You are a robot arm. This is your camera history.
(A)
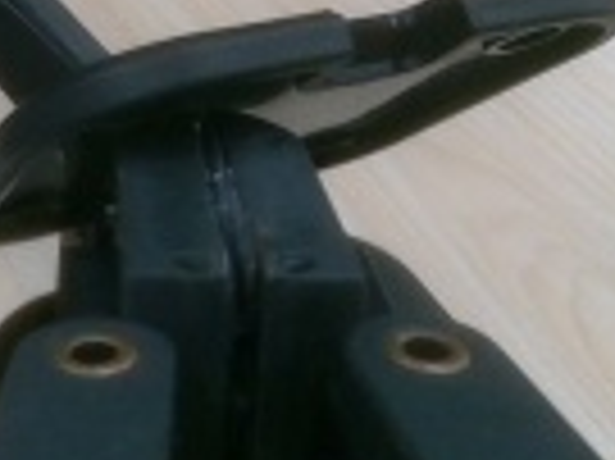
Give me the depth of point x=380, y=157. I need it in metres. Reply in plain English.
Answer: Point x=380, y=157 sits about 0.329 m away.
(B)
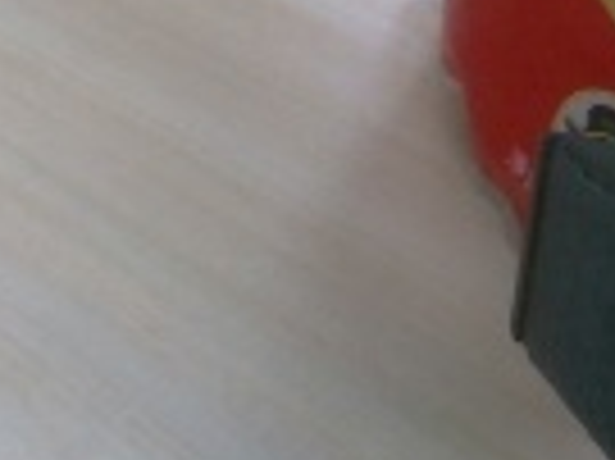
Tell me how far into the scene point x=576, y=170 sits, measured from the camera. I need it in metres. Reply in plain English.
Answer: Estimated at 0.097 m.
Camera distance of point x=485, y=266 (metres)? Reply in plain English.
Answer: About 0.205 m.
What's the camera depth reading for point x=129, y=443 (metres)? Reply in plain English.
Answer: Looks like 0.168 m.
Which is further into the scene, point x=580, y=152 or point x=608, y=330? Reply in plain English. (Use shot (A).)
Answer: Point x=580, y=152 is further.
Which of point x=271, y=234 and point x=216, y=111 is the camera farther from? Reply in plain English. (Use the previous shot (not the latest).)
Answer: Point x=216, y=111 is deeper.
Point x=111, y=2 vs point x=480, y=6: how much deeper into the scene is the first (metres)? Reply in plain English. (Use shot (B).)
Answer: by 0.032 m
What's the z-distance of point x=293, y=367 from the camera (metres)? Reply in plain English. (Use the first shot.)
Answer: Looks like 0.077 m.
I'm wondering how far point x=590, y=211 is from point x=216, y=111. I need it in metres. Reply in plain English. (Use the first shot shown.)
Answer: The distance is about 0.245 m.
